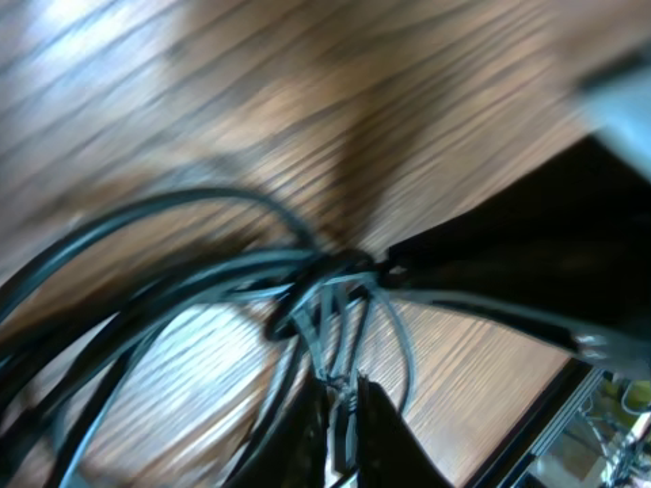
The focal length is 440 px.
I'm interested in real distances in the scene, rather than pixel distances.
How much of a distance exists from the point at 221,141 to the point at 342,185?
0.044 meters

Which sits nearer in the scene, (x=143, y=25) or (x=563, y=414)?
(x=143, y=25)

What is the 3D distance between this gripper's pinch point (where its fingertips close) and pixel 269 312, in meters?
0.053

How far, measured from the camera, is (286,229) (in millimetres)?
134

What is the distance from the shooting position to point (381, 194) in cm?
15.3

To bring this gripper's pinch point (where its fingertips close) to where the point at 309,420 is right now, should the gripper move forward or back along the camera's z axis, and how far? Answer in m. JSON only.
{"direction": "back", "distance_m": 0.022}

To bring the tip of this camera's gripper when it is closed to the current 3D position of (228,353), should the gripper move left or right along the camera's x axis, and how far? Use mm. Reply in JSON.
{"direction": "left", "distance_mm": 34}

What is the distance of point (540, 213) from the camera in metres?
0.103

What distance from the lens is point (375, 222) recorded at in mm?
157

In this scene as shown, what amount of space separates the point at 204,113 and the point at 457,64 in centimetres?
9.2

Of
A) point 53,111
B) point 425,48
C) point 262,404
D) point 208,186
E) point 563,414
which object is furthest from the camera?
point 563,414

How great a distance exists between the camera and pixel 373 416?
0.240 ft

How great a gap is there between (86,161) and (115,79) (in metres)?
0.018

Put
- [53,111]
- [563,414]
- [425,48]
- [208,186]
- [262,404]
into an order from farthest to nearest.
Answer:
[563,414] → [262,404] → [425,48] → [208,186] → [53,111]

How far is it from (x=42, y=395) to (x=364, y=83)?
0.116m

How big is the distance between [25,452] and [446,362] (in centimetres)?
19.6

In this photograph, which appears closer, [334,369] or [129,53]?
[129,53]

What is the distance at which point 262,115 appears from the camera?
0.114m

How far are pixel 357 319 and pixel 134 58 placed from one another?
11.4cm

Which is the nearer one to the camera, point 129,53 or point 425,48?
point 129,53

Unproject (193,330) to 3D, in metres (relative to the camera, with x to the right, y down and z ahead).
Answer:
(-0.038, 0.025, 0.128)

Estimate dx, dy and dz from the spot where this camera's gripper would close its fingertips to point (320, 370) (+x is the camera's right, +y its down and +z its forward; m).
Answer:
(-0.005, 0.014, 0.073)

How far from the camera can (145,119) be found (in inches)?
3.83

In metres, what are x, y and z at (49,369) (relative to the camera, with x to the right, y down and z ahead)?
(-0.064, 0.029, 0.106)

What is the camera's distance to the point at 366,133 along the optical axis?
0.451 ft

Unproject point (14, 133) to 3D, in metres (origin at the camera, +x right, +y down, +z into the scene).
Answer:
(-0.058, -0.021, 0.084)

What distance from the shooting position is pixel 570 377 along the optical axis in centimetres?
39.7
